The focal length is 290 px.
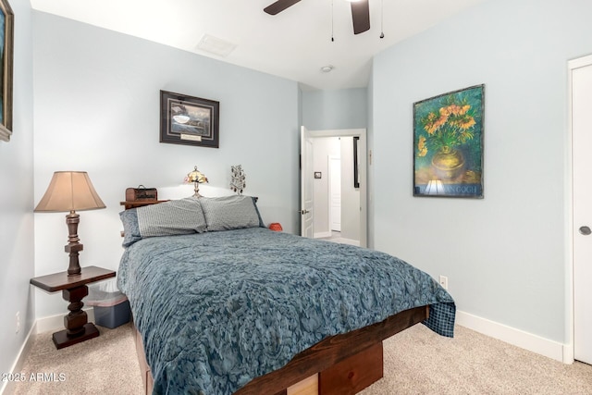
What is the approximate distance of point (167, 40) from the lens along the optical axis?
3.02 metres

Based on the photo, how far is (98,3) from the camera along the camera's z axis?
2.40m

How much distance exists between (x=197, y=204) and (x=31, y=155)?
4.45ft

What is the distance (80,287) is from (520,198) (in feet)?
11.5

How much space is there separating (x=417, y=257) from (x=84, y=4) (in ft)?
12.4

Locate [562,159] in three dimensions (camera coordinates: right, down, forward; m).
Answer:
(1.86, -0.26, 2.03)

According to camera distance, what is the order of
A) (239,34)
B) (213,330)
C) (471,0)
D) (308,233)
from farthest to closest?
1. (308,233)
2. (239,34)
3. (471,0)
4. (213,330)

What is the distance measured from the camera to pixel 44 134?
8.18ft

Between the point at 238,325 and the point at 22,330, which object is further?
the point at 22,330

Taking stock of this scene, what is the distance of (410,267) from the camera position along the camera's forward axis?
1.74 metres

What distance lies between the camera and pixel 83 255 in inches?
106

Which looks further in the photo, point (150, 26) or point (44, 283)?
point (150, 26)

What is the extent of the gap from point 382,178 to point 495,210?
122 cm

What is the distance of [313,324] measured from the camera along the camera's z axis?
125 centimetres

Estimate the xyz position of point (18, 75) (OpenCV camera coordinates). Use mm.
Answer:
(-1938, -851, 2029)

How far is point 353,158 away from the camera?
6129 millimetres

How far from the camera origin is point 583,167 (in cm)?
198

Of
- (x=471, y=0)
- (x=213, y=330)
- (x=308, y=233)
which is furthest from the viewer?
(x=308, y=233)

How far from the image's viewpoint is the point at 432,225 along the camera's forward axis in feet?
9.40

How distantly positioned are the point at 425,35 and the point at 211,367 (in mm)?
3301

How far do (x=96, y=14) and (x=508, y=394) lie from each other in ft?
13.5

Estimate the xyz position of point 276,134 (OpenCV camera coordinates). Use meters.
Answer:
(-0.27, -0.87, 4.00)

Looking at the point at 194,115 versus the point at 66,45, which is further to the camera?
the point at 194,115
